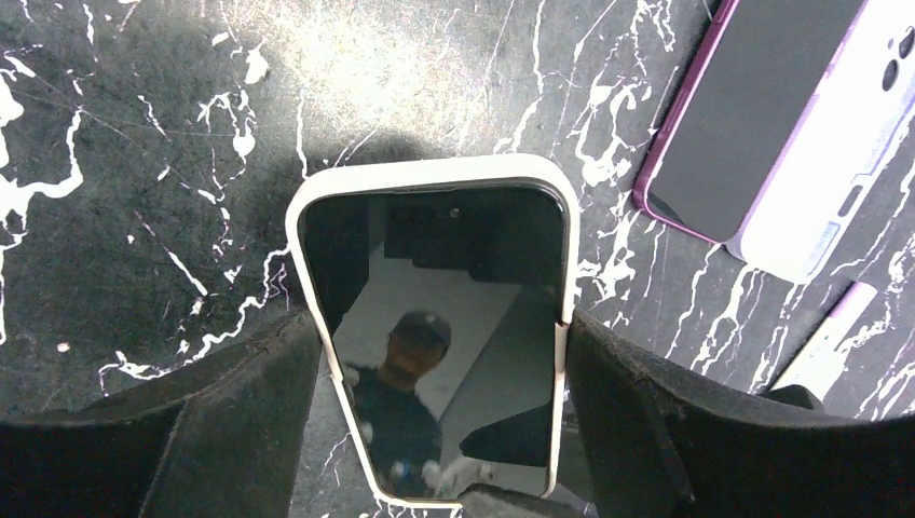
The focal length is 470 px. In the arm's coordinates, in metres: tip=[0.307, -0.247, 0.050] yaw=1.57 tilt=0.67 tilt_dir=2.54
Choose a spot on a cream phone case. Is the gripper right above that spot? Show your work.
Cream phone case: at (432, 171)
Going straight down, the gripper lands at: (441, 319)
Error right in the picture ≈ -0.009 m
Error up in the picture ≈ 0.049 m
Picture right, in the arm's axes = (cos(yaw), sin(yaw)) = (cos(1.57), sin(1.57)) = (0.001, 1.000)
Picture up, in the arm's axes = (-sin(yaw), cos(yaw)) = (-1.000, 0.001)
Move = error right · picture right + error up · picture up = -0.009 · (0.001, 1.000) + 0.049 · (-1.000, 0.001) = (-0.049, -0.009) m
New position = tip + move = (0.307, -0.247) + (-0.049, -0.009) = (0.258, -0.256) m
Distance to move = √((-0.049)² + (-0.009)²) = 0.050 m
Lined up (within 0.02 m)? 0.050 ≥ 0.02, so no
